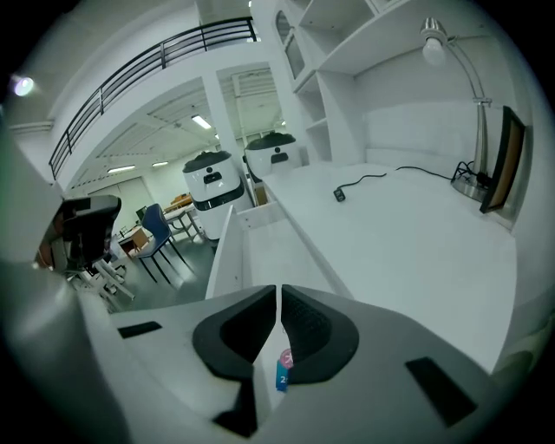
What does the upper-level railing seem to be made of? Dark painted metal
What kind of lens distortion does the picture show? Wide-angle fisheye distortion
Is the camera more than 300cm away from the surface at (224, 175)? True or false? false
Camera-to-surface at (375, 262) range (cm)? That's 12.9cm.
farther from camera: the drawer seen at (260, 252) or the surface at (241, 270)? The drawer seen at (260, 252) is farther.
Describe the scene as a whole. A gripper with black fingertips is held over an open white drawer beside a white desk with a lamp, a cable and shelving. Behind it is a bright indoor workspace with chairs, tables and two white-and-black machines. A railing runs along an upper level.
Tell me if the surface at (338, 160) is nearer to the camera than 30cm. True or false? false
